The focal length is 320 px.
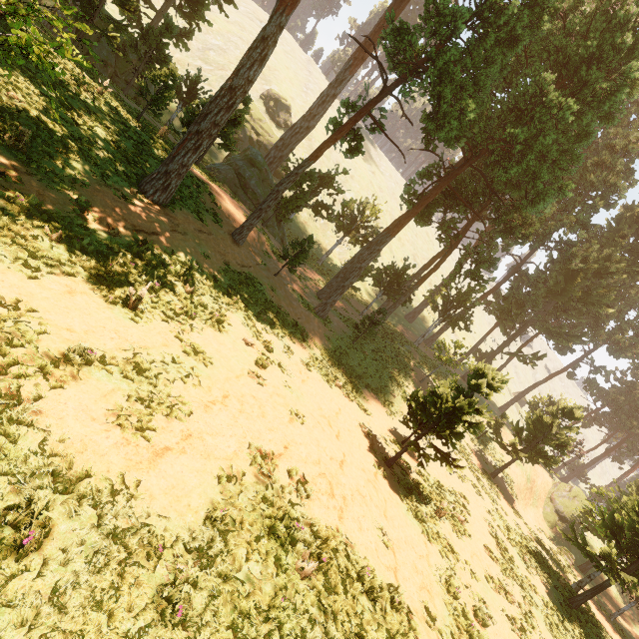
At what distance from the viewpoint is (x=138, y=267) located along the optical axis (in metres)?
10.4

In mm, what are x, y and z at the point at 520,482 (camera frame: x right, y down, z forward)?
(20425, 16574, 32438)

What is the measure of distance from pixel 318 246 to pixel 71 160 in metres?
31.9

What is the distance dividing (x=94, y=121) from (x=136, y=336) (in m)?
11.3

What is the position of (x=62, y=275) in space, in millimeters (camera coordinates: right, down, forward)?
(-6337, -1095, 7875)

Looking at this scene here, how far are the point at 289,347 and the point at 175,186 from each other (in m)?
8.90

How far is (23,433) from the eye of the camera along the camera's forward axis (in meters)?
4.42

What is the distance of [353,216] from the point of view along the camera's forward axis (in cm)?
3544

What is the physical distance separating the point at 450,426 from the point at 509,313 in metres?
28.1

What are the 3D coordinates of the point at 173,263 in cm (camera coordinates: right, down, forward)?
(-558, -215, 1219)

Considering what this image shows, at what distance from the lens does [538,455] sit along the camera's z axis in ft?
81.9

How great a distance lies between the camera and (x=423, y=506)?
43.1 feet

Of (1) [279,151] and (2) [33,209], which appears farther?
(1) [279,151]

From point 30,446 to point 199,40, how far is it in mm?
60677

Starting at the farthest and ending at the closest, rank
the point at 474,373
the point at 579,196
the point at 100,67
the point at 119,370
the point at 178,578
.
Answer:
the point at 579,196 → the point at 100,67 → the point at 474,373 → the point at 119,370 → the point at 178,578

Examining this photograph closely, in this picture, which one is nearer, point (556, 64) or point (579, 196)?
point (556, 64)

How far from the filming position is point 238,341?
11.6m

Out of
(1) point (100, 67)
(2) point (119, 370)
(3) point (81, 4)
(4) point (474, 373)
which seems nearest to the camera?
(2) point (119, 370)

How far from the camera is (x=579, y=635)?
14.5 meters

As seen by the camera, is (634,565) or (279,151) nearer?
(634,565)

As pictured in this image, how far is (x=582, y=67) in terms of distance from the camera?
16953 mm

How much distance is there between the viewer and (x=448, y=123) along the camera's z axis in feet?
51.6

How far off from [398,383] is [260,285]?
46.2ft
